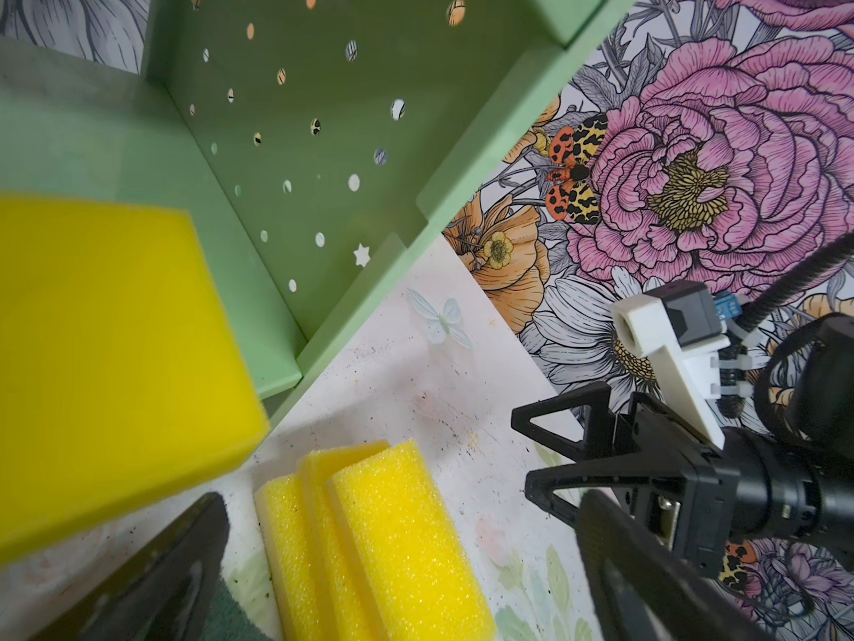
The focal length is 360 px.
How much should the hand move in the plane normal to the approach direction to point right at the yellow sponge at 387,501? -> 0.9 cm left and 10.8 cm down.
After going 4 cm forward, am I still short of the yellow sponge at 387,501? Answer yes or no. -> Yes.
